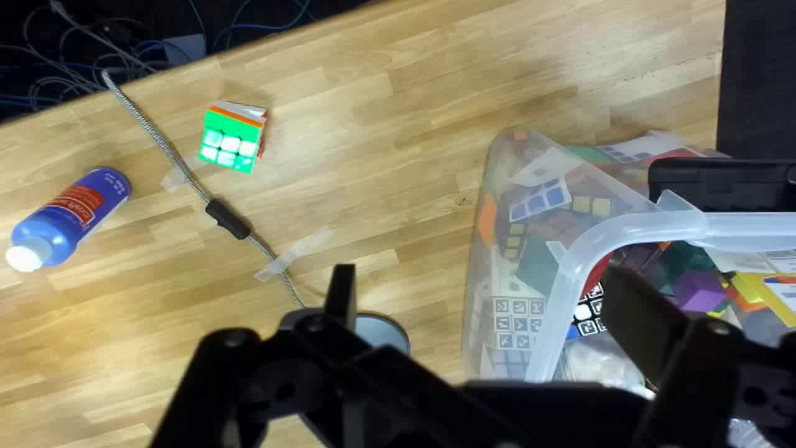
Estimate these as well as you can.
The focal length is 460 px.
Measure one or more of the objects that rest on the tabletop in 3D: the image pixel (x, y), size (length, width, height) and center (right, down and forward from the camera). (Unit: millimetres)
1. blue glue bottle: [51, 233], [47, 44, 161], [-330, -15, 474] mm
2. green Rubik's cube: [232, 136], [63, 60, 57], [-175, -101, 501] mm

